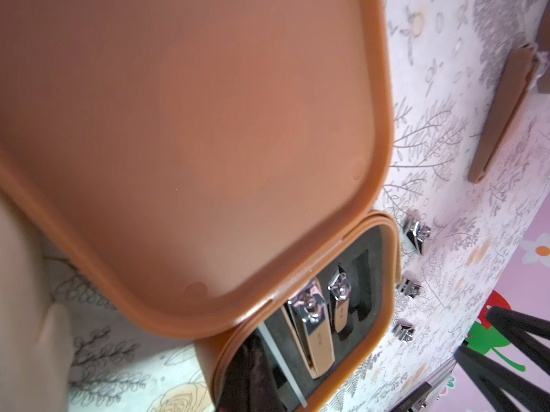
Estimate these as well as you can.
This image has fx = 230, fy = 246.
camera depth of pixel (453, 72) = 13.6 centimeters
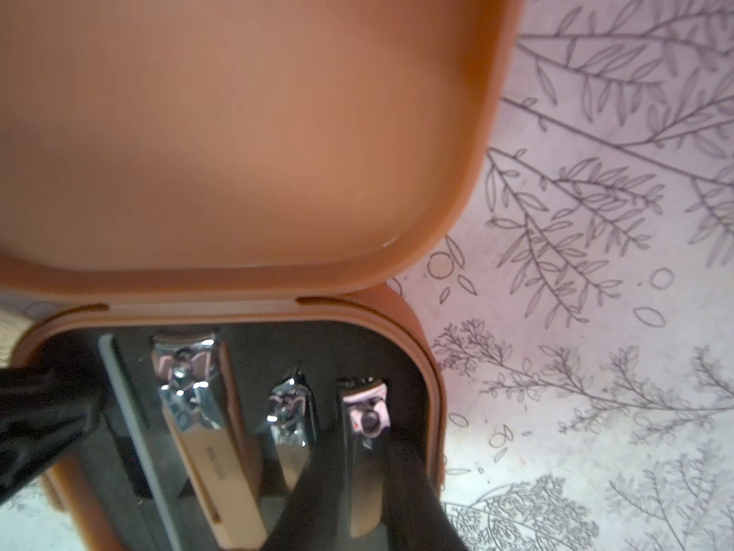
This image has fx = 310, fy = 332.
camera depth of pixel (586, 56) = 6.9 centimeters
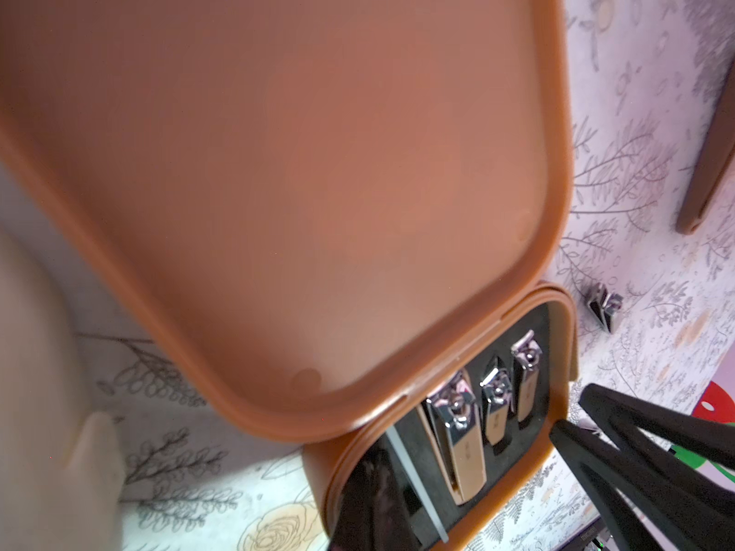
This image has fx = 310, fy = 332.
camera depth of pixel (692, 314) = 25.1 centimeters
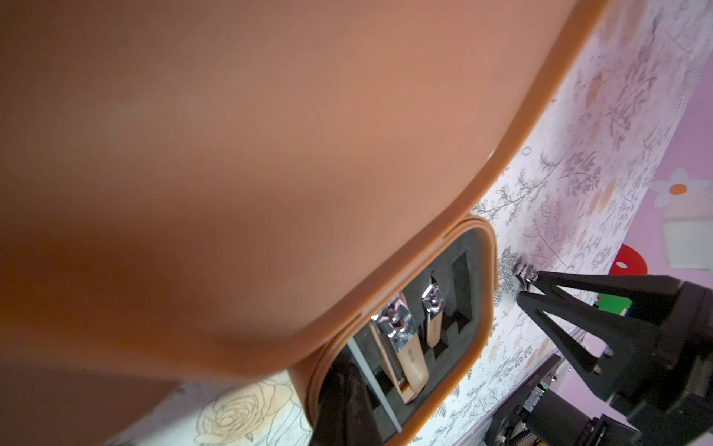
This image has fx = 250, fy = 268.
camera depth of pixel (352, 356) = 9.4 centimeters
